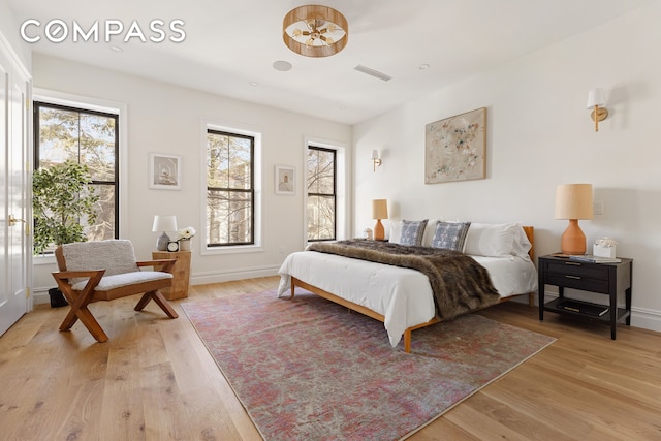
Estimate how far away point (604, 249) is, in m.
2.707
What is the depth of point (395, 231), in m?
4.373
